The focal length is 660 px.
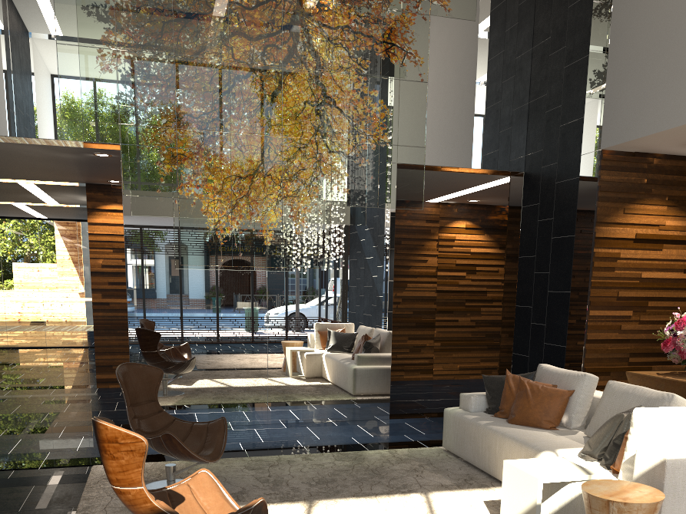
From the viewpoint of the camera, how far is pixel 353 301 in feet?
24.0

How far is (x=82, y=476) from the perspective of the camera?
496 centimetres

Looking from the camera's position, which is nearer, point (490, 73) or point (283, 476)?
point (283, 476)

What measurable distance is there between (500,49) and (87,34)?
14.0 feet

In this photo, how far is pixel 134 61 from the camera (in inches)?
234

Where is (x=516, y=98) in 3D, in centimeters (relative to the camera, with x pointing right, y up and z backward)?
(192, 169, -789)

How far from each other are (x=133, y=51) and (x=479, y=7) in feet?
12.4

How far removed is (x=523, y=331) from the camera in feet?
25.0

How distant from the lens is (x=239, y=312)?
22.9 feet

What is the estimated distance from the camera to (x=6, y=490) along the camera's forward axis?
15.0 feet

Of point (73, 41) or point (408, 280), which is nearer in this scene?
point (73, 41)

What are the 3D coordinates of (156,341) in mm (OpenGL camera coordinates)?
(-1903, -856, -6747)

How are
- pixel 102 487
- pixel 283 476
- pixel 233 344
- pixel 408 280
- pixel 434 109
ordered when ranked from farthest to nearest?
1. pixel 408 280
2. pixel 434 109
3. pixel 233 344
4. pixel 283 476
5. pixel 102 487

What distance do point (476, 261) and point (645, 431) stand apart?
7.48m

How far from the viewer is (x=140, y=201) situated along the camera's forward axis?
6778mm

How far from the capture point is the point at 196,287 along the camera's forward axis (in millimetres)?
6879

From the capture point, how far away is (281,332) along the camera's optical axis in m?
7.09

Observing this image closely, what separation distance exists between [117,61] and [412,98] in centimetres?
256

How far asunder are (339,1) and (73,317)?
11.1 meters

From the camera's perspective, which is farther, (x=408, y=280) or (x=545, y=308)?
(x=408, y=280)

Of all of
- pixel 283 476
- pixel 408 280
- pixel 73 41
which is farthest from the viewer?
pixel 408 280

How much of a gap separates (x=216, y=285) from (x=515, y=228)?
3.53 metres

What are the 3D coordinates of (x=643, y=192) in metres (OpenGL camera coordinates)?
(2.89, 0.60, -6.67)
